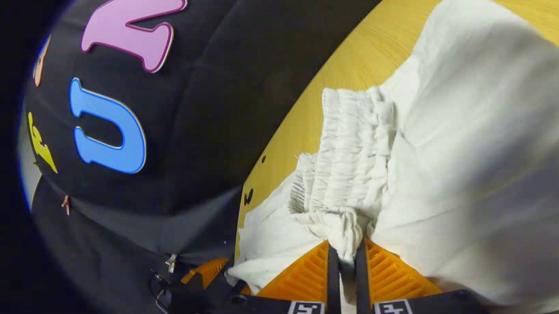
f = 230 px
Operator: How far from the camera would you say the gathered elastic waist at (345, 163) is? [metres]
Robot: 0.176m, roughly.
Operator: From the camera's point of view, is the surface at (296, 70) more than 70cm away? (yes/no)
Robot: no
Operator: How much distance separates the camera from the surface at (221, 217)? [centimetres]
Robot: Looks like 78.8cm.
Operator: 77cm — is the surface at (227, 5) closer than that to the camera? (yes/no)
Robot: yes
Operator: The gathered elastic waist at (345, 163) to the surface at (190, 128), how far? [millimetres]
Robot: Approximately 475mm.
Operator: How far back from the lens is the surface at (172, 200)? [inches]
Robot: Around 28.6in.
